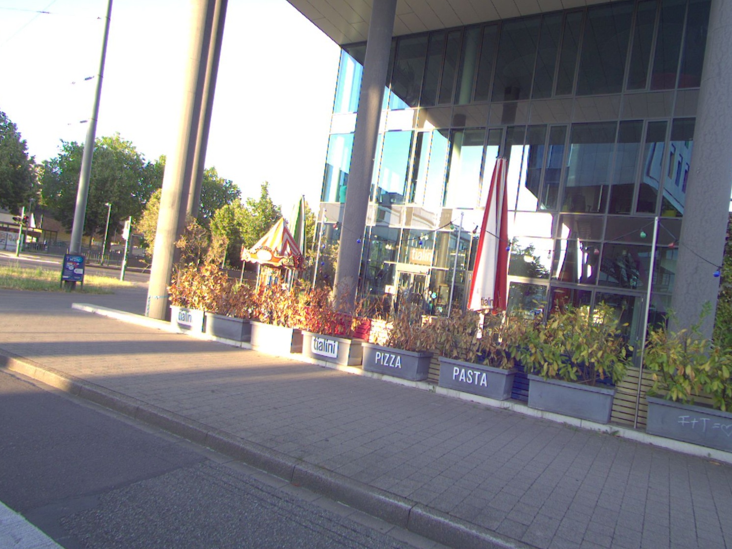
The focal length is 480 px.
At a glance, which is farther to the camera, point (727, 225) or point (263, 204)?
point (263, 204)

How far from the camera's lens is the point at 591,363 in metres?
5.87

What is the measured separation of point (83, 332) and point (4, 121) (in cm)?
6425

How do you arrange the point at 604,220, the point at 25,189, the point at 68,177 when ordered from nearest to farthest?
the point at 604,220 < the point at 25,189 < the point at 68,177

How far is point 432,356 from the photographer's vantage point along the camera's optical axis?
7.32 m

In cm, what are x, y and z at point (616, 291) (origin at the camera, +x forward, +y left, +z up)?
(1336, -716, -46)

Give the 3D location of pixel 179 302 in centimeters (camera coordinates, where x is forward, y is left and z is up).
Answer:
(1026, 386, -56)

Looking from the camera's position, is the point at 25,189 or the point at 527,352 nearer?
the point at 527,352

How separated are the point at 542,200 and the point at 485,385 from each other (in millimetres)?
9895

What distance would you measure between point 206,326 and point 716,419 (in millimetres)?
8499

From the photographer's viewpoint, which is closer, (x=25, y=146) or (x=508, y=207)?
(x=508, y=207)

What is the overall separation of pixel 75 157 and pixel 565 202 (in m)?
71.2

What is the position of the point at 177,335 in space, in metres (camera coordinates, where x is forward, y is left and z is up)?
(9.76, 3.71, -1.17)

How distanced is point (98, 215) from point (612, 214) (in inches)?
2362

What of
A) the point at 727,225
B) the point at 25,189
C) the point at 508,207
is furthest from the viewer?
the point at 25,189

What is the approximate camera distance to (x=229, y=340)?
9.28 m

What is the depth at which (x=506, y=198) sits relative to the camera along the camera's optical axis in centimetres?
1056

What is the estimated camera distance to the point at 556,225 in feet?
47.1

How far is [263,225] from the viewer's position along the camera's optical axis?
31.4m

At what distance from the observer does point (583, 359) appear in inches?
229

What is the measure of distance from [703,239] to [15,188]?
6180cm

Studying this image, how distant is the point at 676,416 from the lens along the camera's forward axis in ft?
17.1

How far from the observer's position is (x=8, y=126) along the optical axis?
194 ft
